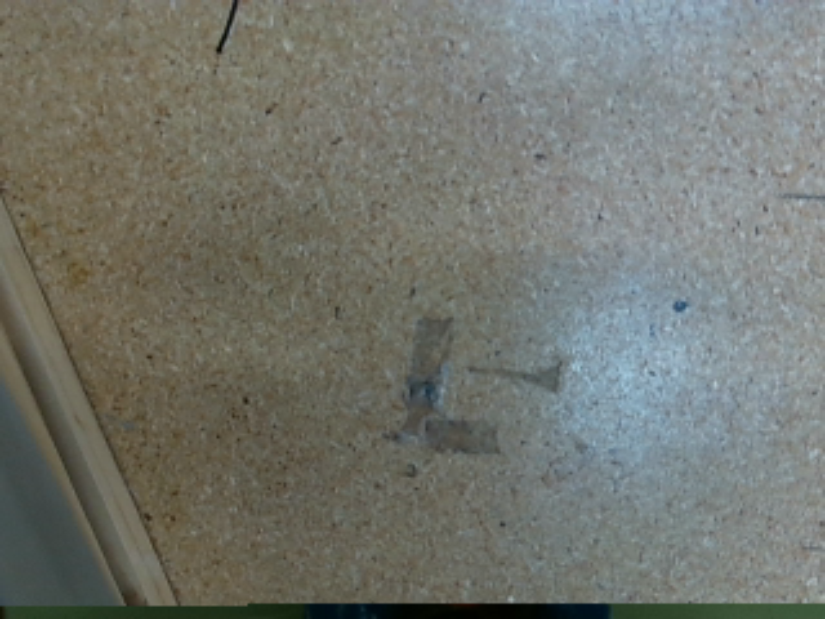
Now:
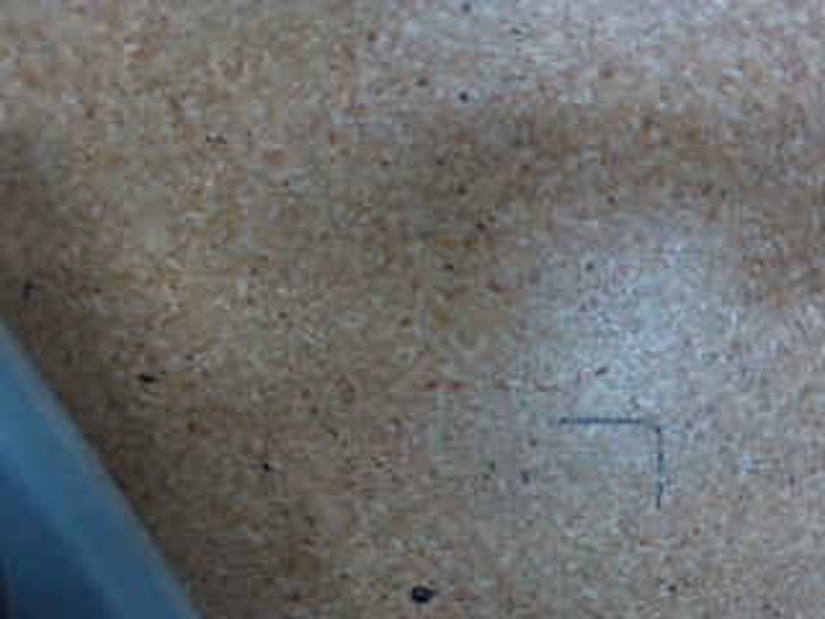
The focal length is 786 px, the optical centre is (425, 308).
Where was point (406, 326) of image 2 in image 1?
[702, 132]
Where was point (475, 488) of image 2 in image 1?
[725, 236]
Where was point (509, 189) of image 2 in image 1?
[775, 55]
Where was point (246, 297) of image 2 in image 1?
[610, 110]
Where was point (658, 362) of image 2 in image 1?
out of view
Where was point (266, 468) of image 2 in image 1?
[599, 218]
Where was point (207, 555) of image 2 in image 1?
[550, 274]
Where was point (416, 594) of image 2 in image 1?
[676, 305]
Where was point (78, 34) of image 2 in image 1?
out of view
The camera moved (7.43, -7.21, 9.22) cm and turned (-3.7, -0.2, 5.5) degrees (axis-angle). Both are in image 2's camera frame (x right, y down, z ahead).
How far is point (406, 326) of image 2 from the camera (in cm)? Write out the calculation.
Match in image 1: (702, 132)
Lens distortion: small
Corrected for the turn = (702, 132) rotated by (3.7, 0.2, -5.5) degrees = (689, 51)
Shift in x = 689 − 406 = 283 px
Pixels from centre = 689 − 425 = 264 px
Depth = (focal length × move right − pixels from centre × move ahead) / shift = (786 × 7.43 − 264 × 9.22) / 283 = (5839.98 − 2434.08) / 283 = 3405.9 / 283 = 12.0 cm
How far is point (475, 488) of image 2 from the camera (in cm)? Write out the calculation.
Match in image 1: (725, 236)
Lens distortion: small
Corrected for the turn = (725, 236) rotated by (3.7, 0.2, -5.5) degrees = (720, 155)
Shift in y = 155 − 488 = -333 px
Pixels from centre = 155 − 308 = -153 px
Depth = (focal length × move down − pixels from centre × move ahead) / shift = (786 × (-7.21) − (-153) × 9.22) / (-333) = (-5667.06 − (-1410.66)) / (-333) = -4256.4 / (-333) = 12.8 cm
